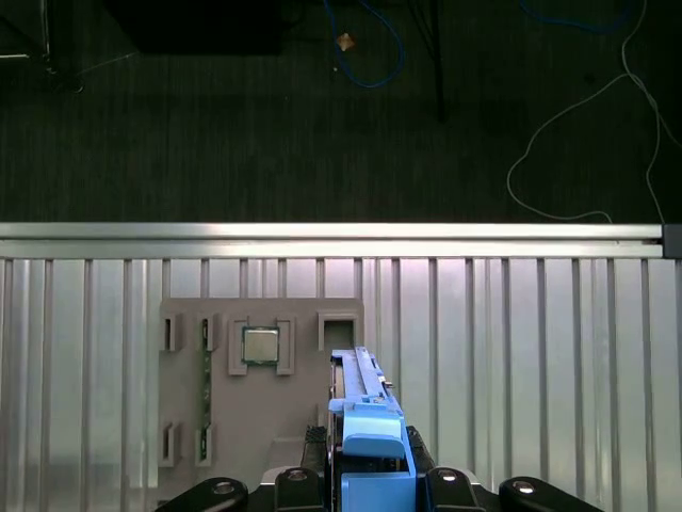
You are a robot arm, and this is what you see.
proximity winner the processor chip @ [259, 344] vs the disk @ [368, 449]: the disk
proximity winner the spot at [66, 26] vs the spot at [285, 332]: the spot at [285, 332]
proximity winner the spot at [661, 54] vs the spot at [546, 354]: the spot at [546, 354]
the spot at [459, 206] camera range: 4.2 ft
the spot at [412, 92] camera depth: 4.3 ft
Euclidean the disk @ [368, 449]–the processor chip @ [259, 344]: 1.0 ft
